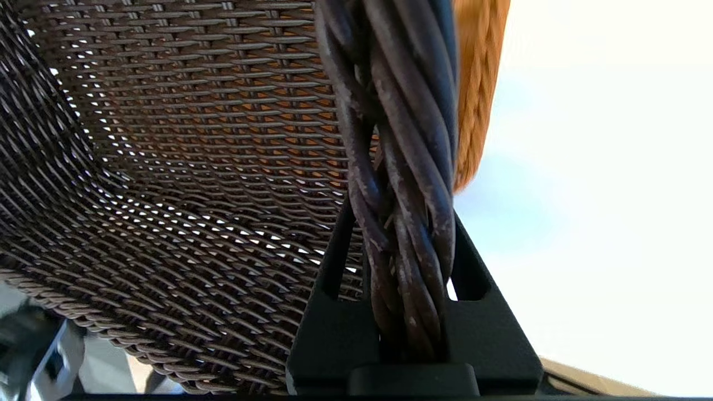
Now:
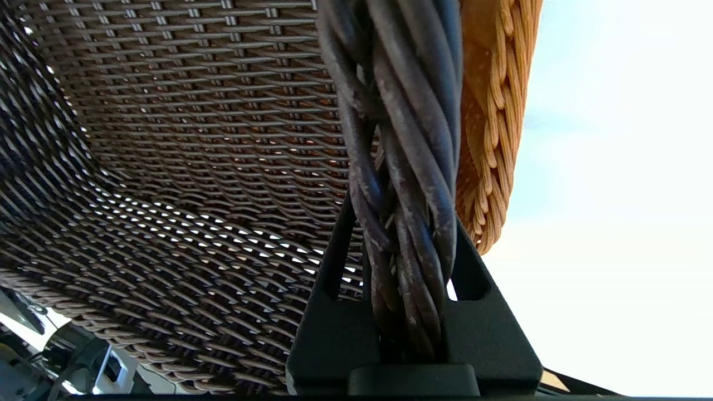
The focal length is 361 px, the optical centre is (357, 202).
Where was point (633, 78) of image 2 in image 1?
[569, 91]
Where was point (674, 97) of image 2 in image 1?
[599, 107]
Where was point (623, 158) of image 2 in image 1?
[563, 156]
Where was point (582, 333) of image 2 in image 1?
[533, 322]
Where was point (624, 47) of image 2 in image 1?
[562, 65]
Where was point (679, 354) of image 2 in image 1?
[611, 338]
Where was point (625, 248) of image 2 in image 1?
[567, 238]
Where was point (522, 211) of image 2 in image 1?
[483, 204]
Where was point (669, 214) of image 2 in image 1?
[600, 206]
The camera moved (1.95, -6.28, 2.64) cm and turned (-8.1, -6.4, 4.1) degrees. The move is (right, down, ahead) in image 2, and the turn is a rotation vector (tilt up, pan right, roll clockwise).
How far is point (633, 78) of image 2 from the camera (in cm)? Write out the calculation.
Match in image 1: (569, 91)
Lens distortion: small
Corrected for the turn = (569, 91) rotated by (8.1, 6.4, -4.1) degrees = (631, 2)
Shift in y = 2 - 78 = -76 px
Pixels from centre = 2 - 202 = -200 px
Depth = (focal length * move down - pixels from centre * move ahead) / shift = (361 * (-6.28) - (-200) * 2.64) / (-76) = (-2267.08 - (-528)) / (-76) = -1739.08 / (-76) = 22.9 cm
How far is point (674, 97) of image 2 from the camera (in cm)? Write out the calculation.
Match in image 1: (599, 107)
Lens distortion: small
Corrected for the turn = (599, 107) rotated by (8.1, 6.4, -4.1) degrees = (668, 17)
Shift in y = 17 - 97 = -80 px
Pixels from centre = 17 - 202 = -185 px
Depth = (focal length * move down - pixels from centre * move ahead) / shift = (361 * (-6.28) - (-185) * 2.64) / (-80) = (-2267.08 - (-488.4)) / (-80) = -1778.68 / (-80) = 22.2 cm
